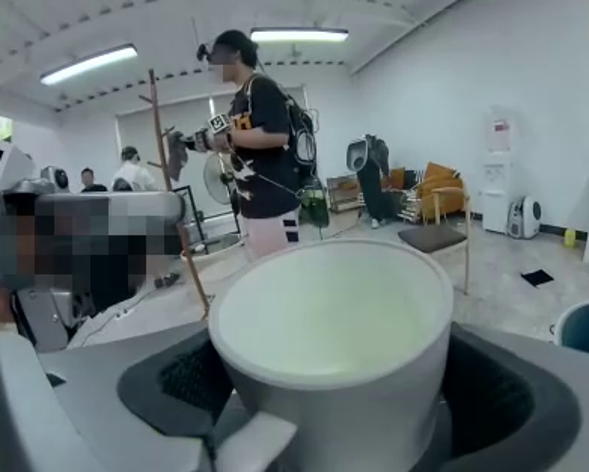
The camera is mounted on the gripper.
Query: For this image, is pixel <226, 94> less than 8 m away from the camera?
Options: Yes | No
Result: Yes
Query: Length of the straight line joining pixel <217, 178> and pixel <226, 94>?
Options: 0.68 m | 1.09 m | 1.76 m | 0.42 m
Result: 1.76 m
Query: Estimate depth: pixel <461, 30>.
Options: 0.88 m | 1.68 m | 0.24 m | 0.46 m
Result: 1.68 m
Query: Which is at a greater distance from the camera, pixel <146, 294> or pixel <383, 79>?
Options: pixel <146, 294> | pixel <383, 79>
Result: pixel <383, 79>
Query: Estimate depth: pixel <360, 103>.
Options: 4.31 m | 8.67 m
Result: 4.31 m
